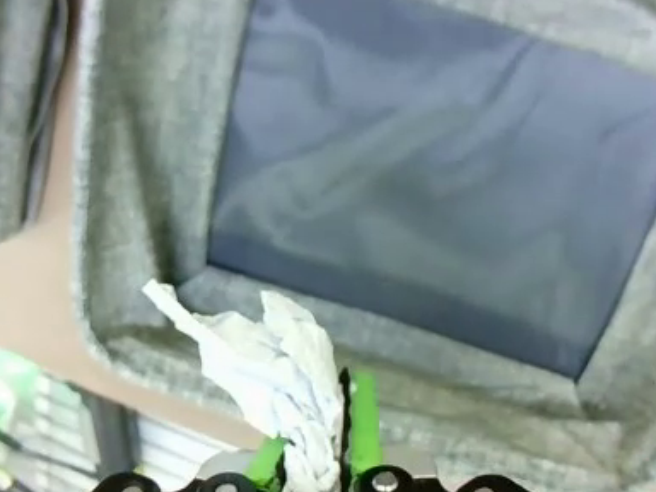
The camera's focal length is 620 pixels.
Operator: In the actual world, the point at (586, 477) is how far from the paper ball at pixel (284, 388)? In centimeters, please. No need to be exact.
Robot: 21 cm
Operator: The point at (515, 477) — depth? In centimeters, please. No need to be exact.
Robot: 27 cm
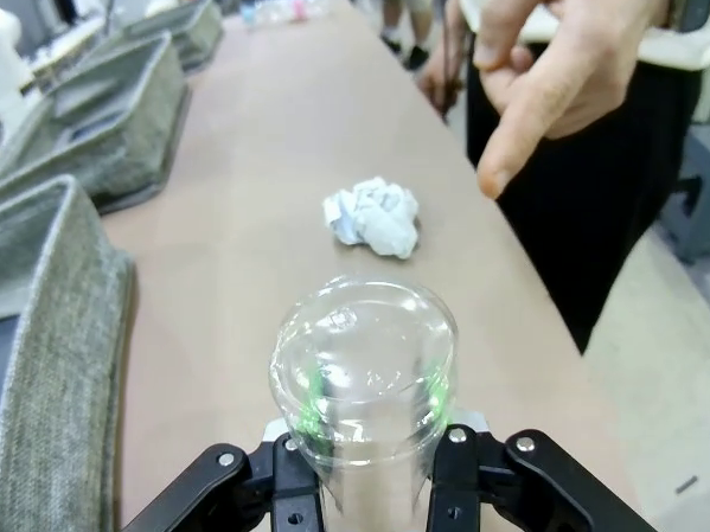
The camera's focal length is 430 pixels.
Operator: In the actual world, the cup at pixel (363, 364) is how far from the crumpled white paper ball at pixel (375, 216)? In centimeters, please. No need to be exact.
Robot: 17 cm
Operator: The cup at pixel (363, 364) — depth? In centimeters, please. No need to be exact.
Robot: 10 cm
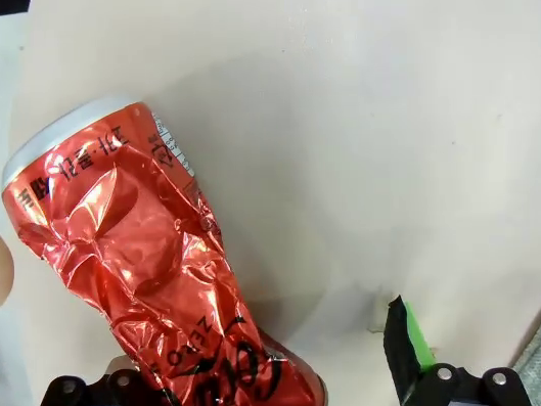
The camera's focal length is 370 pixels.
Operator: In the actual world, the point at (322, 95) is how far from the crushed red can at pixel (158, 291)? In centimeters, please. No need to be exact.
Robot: 8 cm
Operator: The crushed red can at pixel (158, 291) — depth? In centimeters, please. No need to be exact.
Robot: 9 cm
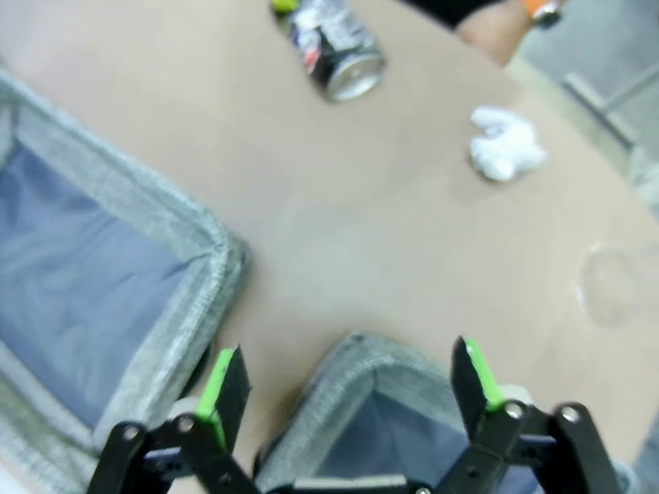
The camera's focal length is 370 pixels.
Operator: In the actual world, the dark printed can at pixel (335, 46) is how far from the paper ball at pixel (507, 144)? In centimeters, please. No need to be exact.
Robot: 15 cm
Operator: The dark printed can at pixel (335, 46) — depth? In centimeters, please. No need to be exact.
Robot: 25 cm
